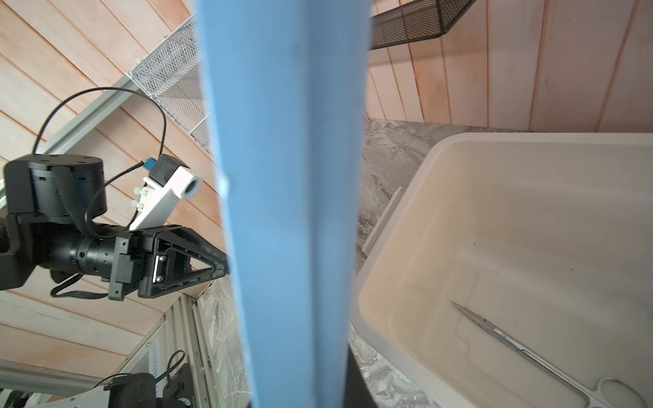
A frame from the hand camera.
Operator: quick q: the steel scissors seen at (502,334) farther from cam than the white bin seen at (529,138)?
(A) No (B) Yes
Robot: (B) Yes
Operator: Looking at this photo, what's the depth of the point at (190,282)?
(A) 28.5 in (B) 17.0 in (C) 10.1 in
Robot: (C) 10.1 in
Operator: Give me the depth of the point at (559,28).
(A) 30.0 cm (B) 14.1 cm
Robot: (A) 30.0 cm
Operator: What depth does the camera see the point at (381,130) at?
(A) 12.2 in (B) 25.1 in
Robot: (B) 25.1 in
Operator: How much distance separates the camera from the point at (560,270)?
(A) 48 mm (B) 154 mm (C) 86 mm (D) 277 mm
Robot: (D) 277 mm
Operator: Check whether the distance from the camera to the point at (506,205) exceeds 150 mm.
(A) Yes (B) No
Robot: (A) Yes
